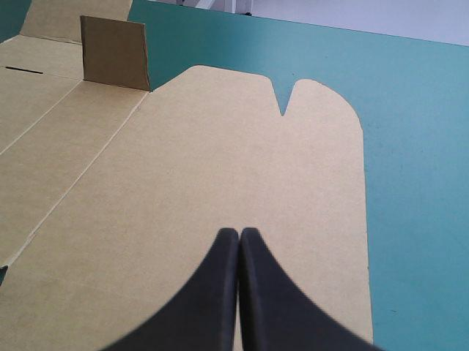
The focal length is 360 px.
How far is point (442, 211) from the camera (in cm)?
36.2
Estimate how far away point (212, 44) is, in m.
0.616
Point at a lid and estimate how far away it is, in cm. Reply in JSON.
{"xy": [219, 167], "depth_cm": 38.7}
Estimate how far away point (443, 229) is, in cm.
34.5
